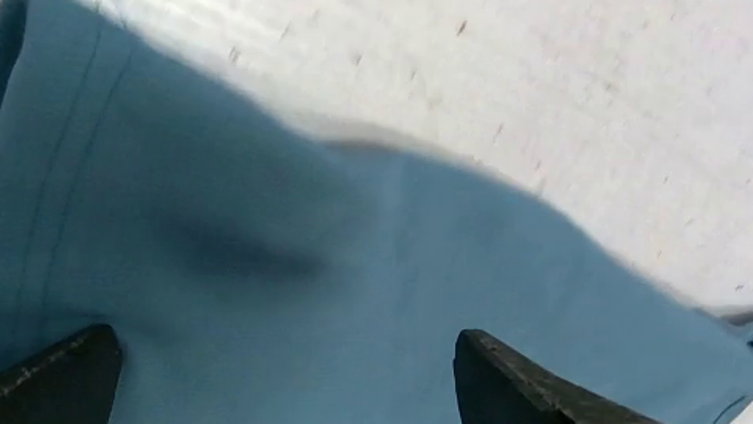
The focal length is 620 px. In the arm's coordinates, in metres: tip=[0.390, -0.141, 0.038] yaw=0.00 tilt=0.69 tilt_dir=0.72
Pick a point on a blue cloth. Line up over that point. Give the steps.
Blue cloth: at (287, 282)
Going straight down, the gripper lands at: (236, 299)
Error right in the picture ≈ 0.015 m
Error up in the picture ≈ 0.001 m
Picture right, in the arm's axes = (cos(yaw), sin(yaw)) = (cos(0.00), sin(0.00)) = (1.000, 0.000)
Picture up, in the arm's axes = (-sin(yaw), cos(yaw)) = (0.000, 1.000)
Move = error right · picture right + error up · picture up = 0.015 · (1.000, 0.000) + 0.001 · (0.000, 1.000) = (0.015, 0.001) m
New position = tip + move = (0.390, -0.141) + (0.015, 0.001) = (0.405, -0.140) m
Distance to move = √(0.015² + 0.001²) = 0.015 m
Lined up before the move (within 0.02 m)? 0.015 < 0.02, so yes
